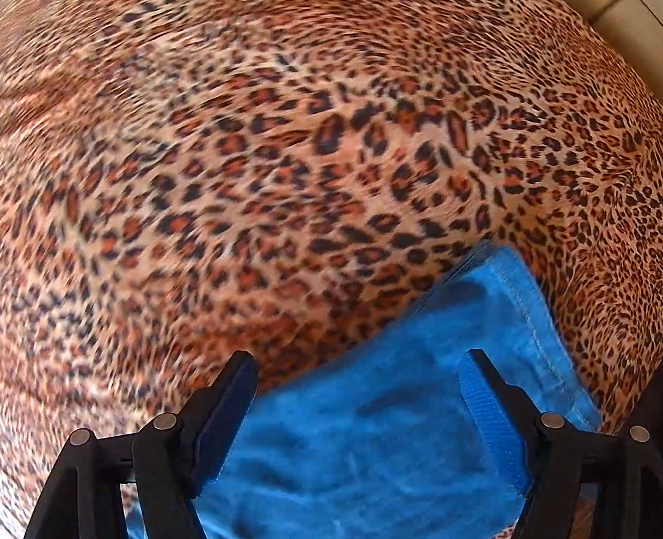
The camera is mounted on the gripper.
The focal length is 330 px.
camera-to-spot at (519, 15) distance (millimetres)	266
the spot at (599, 73) distance from viewpoint (millimetres)	259
depth reading for the spot at (172, 377) (millimetres)	231
lens-to-spot at (136, 419) distance (millimetres)	224
nearest to cam (the spot at (595, 62)|the spot at (99, 421))	spot at (99, 421)
camera range to the spot at (268, 332) (millimetres)	237
the spot at (599, 73) to the spot at (595, 62) dist (millimetres)	20
